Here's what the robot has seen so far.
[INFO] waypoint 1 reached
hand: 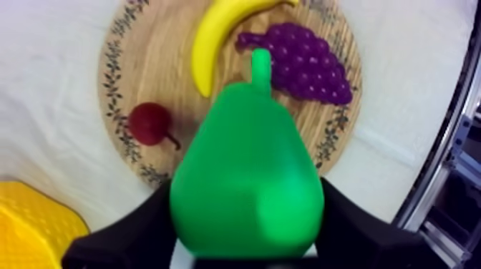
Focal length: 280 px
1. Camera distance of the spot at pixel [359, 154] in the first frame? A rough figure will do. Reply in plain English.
Maybe 34cm.
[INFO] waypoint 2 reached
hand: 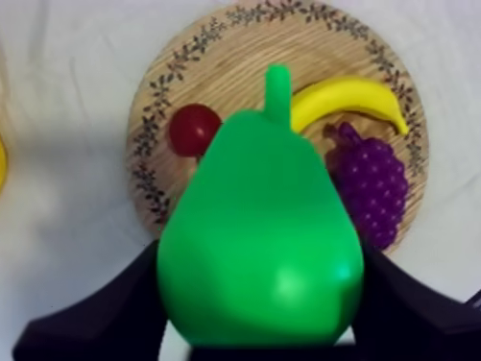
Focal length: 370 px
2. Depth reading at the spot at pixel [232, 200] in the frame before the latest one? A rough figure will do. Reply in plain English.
Roughly 9cm.
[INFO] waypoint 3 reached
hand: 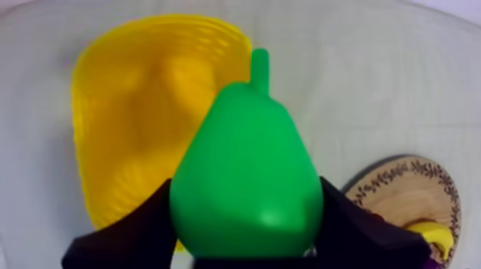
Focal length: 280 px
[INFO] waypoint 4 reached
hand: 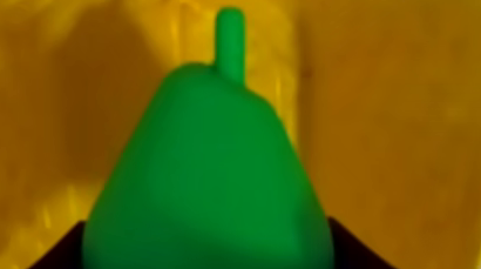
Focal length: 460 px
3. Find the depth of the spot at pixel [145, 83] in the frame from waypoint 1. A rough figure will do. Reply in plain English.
I'd estimate 34cm.
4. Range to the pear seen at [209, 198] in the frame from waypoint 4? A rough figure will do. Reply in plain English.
The depth is 10cm.
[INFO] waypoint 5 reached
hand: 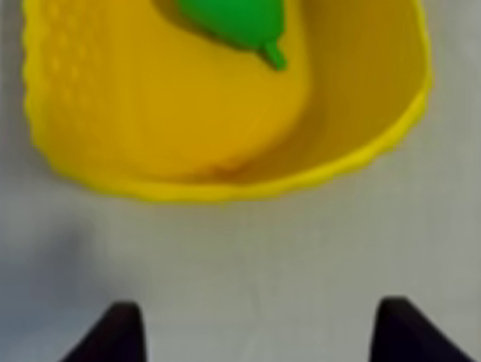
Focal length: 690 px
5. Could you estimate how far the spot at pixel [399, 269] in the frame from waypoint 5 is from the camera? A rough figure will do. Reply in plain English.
The spot at pixel [399, 269] in the frame from waypoint 5 sits about 42cm away.
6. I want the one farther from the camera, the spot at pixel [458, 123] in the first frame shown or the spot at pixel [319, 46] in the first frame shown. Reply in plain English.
The more distant is the spot at pixel [458, 123] in the first frame shown.
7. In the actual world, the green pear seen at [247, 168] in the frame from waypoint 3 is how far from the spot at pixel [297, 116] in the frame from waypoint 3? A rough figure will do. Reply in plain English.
roughly 30cm
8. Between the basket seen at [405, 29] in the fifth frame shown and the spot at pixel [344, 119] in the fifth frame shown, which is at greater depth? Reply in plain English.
The spot at pixel [344, 119] in the fifth frame shown is farther.
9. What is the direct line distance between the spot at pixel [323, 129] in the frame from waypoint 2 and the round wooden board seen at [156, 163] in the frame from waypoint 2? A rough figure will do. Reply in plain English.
Straight line: 18cm.
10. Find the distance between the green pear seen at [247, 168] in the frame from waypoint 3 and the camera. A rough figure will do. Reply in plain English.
Depth: 10cm.
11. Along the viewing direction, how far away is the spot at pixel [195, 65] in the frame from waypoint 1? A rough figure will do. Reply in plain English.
Roughly 30cm from the viewpoint.
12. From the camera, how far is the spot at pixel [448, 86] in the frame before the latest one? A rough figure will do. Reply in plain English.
The camera is 16cm from the spot at pixel [448, 86] in the frame before the latest one.
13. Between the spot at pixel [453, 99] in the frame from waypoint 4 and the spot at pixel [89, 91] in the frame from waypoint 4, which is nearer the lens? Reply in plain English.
The spot at pixel [453, 99] in the frame from waypoint 4 is nearer the lens.
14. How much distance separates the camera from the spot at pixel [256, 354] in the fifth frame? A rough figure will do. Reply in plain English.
Estimated at 41cm.
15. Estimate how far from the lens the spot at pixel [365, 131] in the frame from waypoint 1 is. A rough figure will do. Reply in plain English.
33cm from the camera.
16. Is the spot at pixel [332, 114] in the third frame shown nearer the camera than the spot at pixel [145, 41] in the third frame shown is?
no
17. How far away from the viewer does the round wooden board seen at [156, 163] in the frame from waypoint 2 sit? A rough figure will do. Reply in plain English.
Roughly 37cm from the viewpoint.
